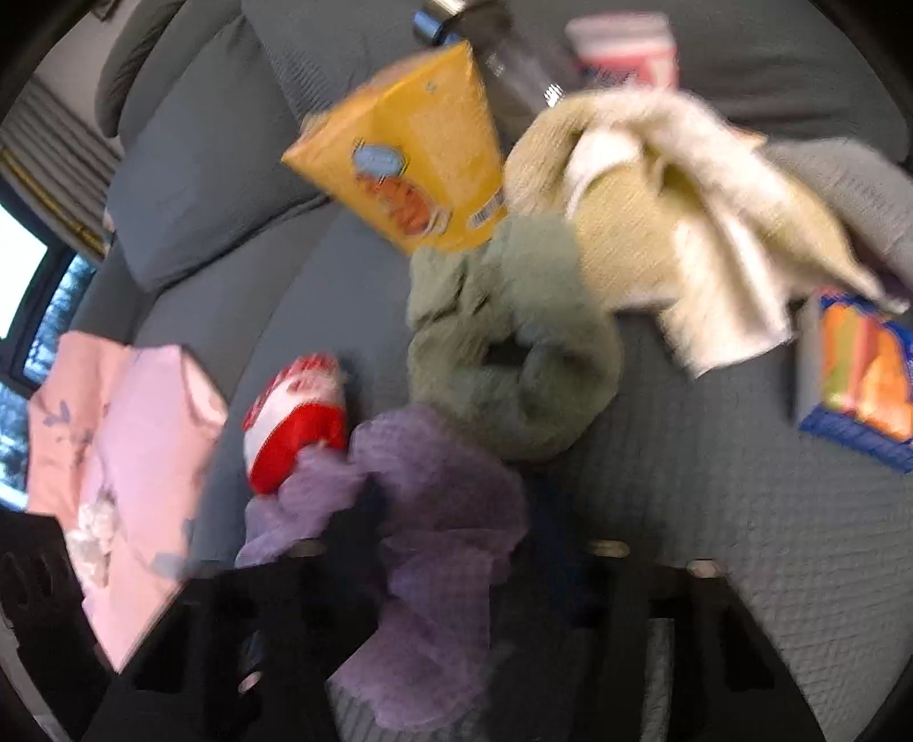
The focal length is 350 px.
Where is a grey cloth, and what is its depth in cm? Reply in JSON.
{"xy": [518, 292], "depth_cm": 11.1}
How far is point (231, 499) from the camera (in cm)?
20.3
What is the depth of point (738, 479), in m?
0.086
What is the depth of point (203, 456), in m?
0.250
